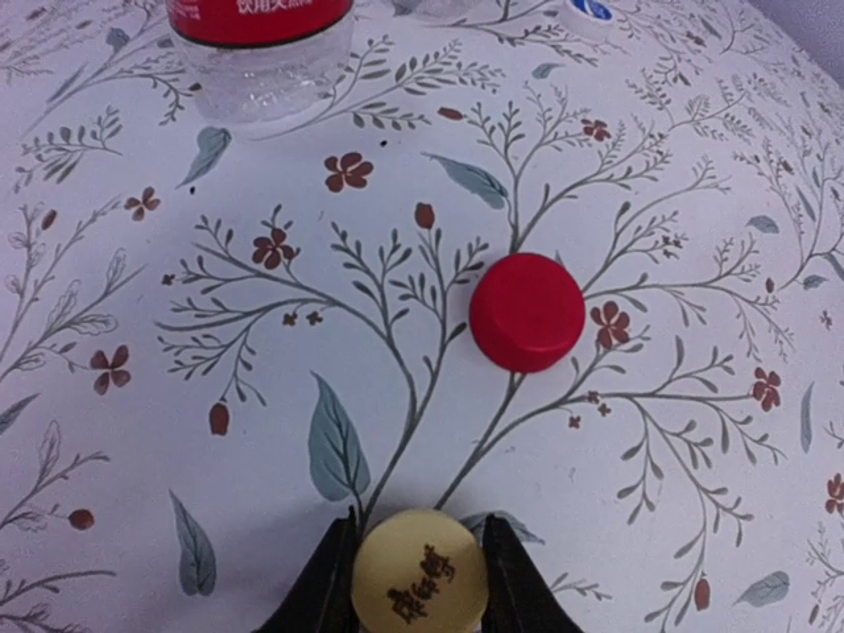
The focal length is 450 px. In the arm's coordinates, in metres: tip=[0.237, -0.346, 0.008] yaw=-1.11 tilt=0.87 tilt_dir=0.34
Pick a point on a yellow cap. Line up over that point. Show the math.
Yellow cap: at (420, 567)
Where the gripper would land: (419, 538)
Offset right in the picture ≈ -0.001 m
Offset up in the picture ≈ -0.006 m
Picture right, in the arm's axes = (cos(yaw), sin(yaw)) = (cos(-1.11), sin(-1.11)) = (0.445, -0.896)
Picture up, in the arm's axes = (-sin(yaw), cos(yaw)) = (0.896, 0.445)
Move = offset right * picture right + offset up * picture up = -0.001 * (0.445, -0.896) + (-0.006) * (0.896, 0.445) = (-0.006, -0.002) m
Target = tip + move = (0.237, -0.346) + (-0.006, -0.002) = (0.231, -0.348) m
Length of the move = sqrt((-0.006)^2 + (-0.002)^2) = 0.006 m
Lined up to begin with (within 0.02 m)? 0.006 < 0.02, so yes
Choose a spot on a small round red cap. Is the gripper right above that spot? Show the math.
Small round red cap: at (529, 306)
Where the gripper would land: (419, 538)
Offset right in the picture ≈ 0.030 m
Offset up in the picture ≈ 0.058 m
Picture right, in the arm's axes = (cos(yaw), sin(yaw)) = (cos(-1.11), sin(-1.11)) = (0.445, -0.896)
Picture up, in the arm's axes = (-sin(yaw), cos(yaw)) = (0.896, 0.445)
Move = offset right * picture right + offset up * picture up = 0.030 * (0.445, -0.896) + 0.058 * (0.896, 0.445) = (0.065, -0.001) m
Target = tip + move = (0.237, -0.346) + (0.065, -0.001) = (0.302, -0.347) m
Length of the move = sqrt(0.065^2 + (-0.001)^2) = 0.065 m
Lined up (within 0.02 m)? 0.065 >= 0.02, so no
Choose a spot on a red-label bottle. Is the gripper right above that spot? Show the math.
Red-label bottle: at (212, 23)
Where the gripper would land: (419, 538)
Offset right in the picture ≈ -0.063 m
Offset up in the picture ≈ 0.122 m
Picture right, in the arm's axes = (cos(yaw), sin(yaw)) = (cos(-1.11), sin(-1.11)) = (0.445, -0.896)
Picture up, in the arm's axes = (-sin(yaw), cos(yaw)) = (0.896, 0.445)
Move = offset right * picture right + offset up * picture up = -0.063 * (0.445, -0.896) + 0.122 * (0.896, 0.445) = (0.081, 0.111) m
Target = tip + move = (0.237, -0.346) + (0.081, 0.111) = (0.318, -0.235) m
Length of the move = sqrt(0.081^2 + 0.111^2) = 0.137 m
Lined up (within 0.02 m)? 0.137 >= 0.02, so no
